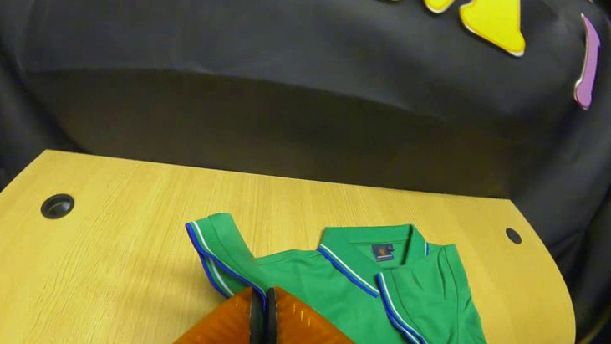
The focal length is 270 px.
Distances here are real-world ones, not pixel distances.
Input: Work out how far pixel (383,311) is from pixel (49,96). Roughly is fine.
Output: Around 24 inches.
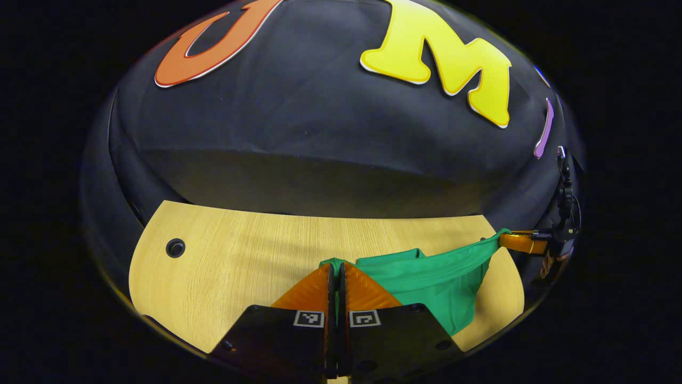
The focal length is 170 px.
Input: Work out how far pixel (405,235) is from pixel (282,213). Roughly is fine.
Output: Around 12 inches.
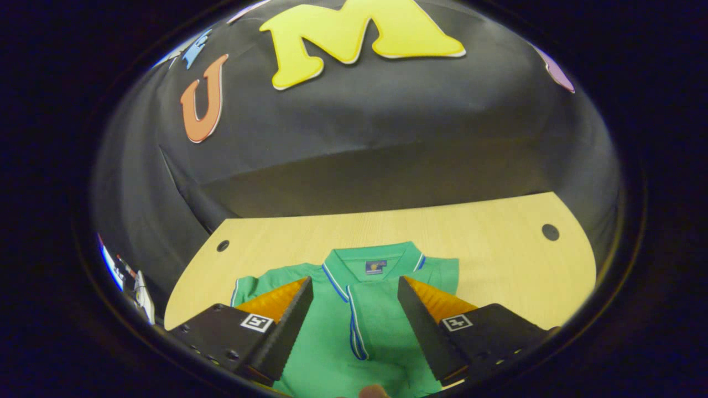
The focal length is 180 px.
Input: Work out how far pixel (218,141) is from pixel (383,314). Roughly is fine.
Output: Around 21 inches.
